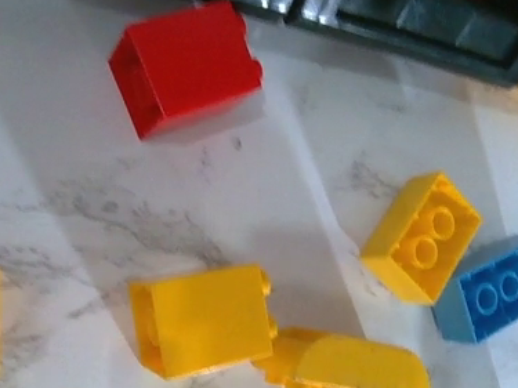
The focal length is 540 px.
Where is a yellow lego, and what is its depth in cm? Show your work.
Position in the image: (420, 240)
Opposite edges: (389, 289), (456, 189)
Apparent span = √((456 − 389)² + (289 − 189)²) = 120 px
Actual span ≈ 5.2 cm
Depth = focal length × actual span / apparent span = 540 × 5.2 / 120 = 23.4 cm
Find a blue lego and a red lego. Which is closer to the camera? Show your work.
Blue lego: at (509, 276), depth ≈ 24.7 cm
Red lego: at (181, 65), depth ≈ 17.4 cm
Comparison: 17.4 < 24.7
Closer to the camera: red lego
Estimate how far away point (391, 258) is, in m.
0.225
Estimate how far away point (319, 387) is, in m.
0.194
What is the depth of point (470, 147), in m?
0.268
